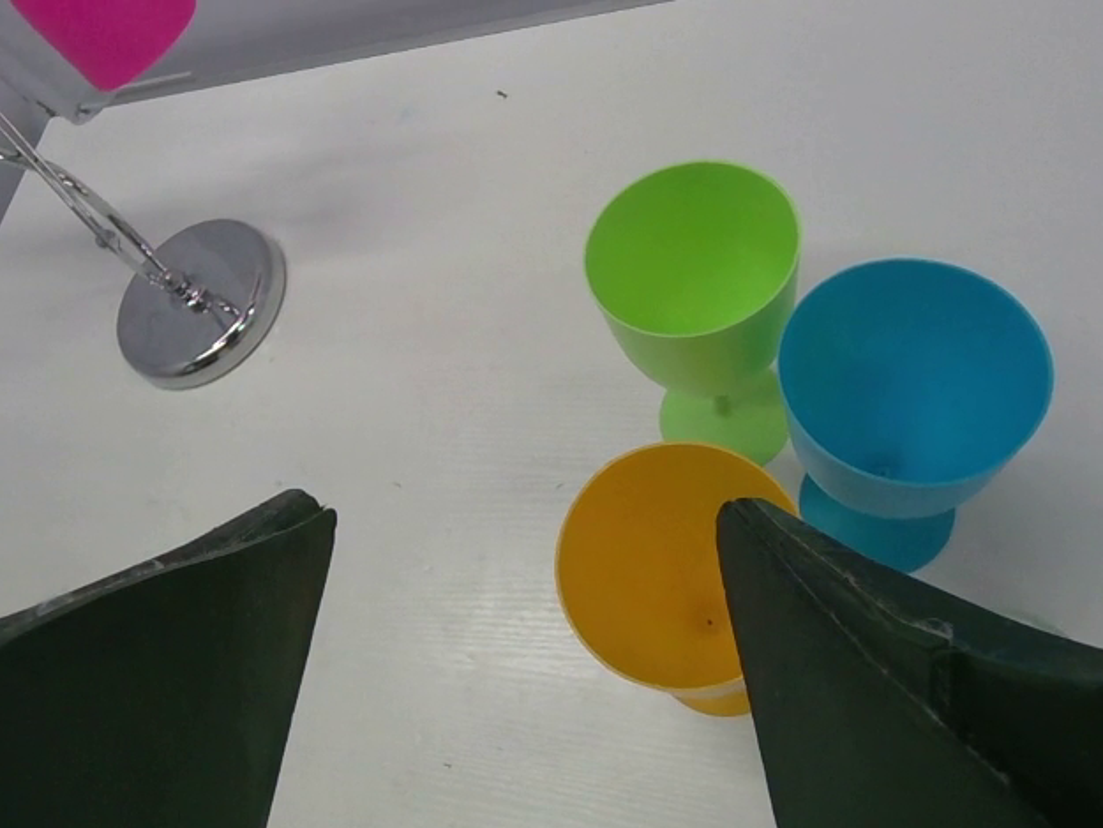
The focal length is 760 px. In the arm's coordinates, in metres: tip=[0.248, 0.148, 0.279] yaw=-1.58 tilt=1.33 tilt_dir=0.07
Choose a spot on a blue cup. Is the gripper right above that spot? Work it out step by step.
Blue cup: at (916, 366)
Where the gripper would land: (681, 658)
Offset right in the picture ~ 0.110 m
Offset up in the picture ~ 0.106 m
Picture right, in the arm's axes = (cos(yaw), sin(yaw)) = (cos(-1.58), sin(-1.58)) = (-0.009, -1.000)
Picture up, in the arm's axes = (-sin(yaw), cos(yaw)) = (1.000, -0.009)
Move = offset right * picture right + offset up * picture up = 0.110 * (-0.009, -1.000) + 0.106 * (1.000, -0.009) = (0.105, -0.111) m
Target = tip + move = (0.248, 0.148) + (0.105, -0.111) = (0.353, 0.037) m
Length of the move = sqrt(0.105**2 + (-0.111)**2) = 0.153 m
Lined up (within 0.02 m)? 0.153 >= 0.02, so no
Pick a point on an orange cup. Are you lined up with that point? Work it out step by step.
Orange cup: at (636, 548)
Where the gripper would land: (681, 658)
Offset right in the picture ~ -0.008 m
Offset up in the picture ~ 0.038 m
Picture right, in the arm's axes = (cos(yaw), sin(yaw)) = (cos(-1.58), sin(-1.58)) = (-0.009, -1.000)
Picture up, in the arm's axes = (-sin(yaw), cos(yaw)) = (1.000, -0.009)
Move = offset right * picture right + offset up * picture up = -0.008 * (-0.009, -1.000) + 0.038 * (1.000, -0.009) = (0.038, 0.008) m
Target = tip + move = (0.248, 0.148) + (0.038, 0.008) = (0.286, 0.156) m
Length of the move = sqrt(0.038**2 + 0.008**2) = 0.039 m
Lined up (within 0.02 m)? 0.039 >= 0.02, so no
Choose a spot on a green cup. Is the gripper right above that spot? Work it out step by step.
Green cup: at (692, 242)
Where the gripper would land: (681, 658)
Offset right in the picture ~ 0.028 m
Offset up in the picture ~ 0.168 m
Picture right, in the arm's axes = (cos(yaw), sin(yaw)) = (cos(-1.58), sin(-1.58)) = (-0.009, -1.000)
Picture up, in the arm's axes = (-sin(yaw), cos(yaw)) = (1.000, -0.009)
Move = offset right * picture right + offset up * picture up = 0.028 * (-0.009, -1.000) + 0.168 * (1.000, -0.009) = (0.168, -0.030) m
Target = tip + move = (0.248, 0.148) + (0.168, -0.030) = (0.416, 0.118) m
Length of the move = sqrt(0.168**2 + (-0.030)**2) = 0.171 m
Lined up (within 0.02 m)? 0.171 >= 0.02, so no
